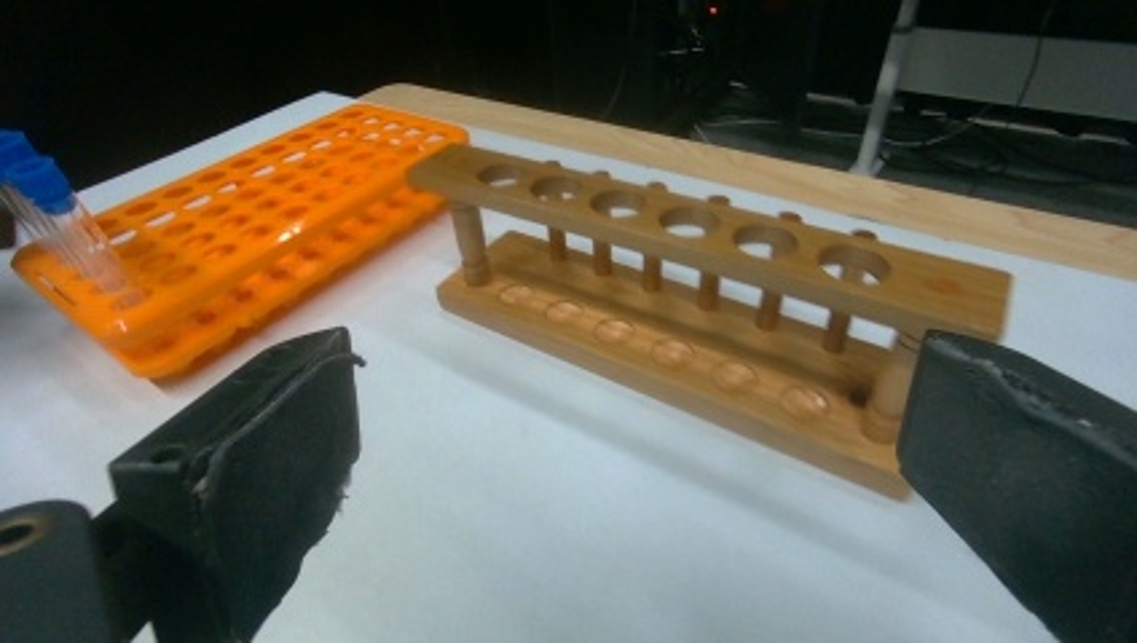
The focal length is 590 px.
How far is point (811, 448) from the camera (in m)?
0.231
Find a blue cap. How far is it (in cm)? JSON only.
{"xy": [36, 178], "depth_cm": 22.5}
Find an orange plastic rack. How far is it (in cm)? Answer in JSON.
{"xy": [240, 234], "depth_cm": 31.3}
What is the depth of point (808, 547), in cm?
20.9
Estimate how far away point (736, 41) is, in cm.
199.3
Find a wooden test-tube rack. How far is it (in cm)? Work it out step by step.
Position in the image: (803, 387)
Opposite edges: (661, 398), (720, 198)
Span in pixels = √((720 - 661)² + (398 - 198)²) = 209 px
Physical span ≈ 9.1 cm
Depth = focal length · physical span / span in pixels = 590 · 9.1 / 209 = 25.7 cm
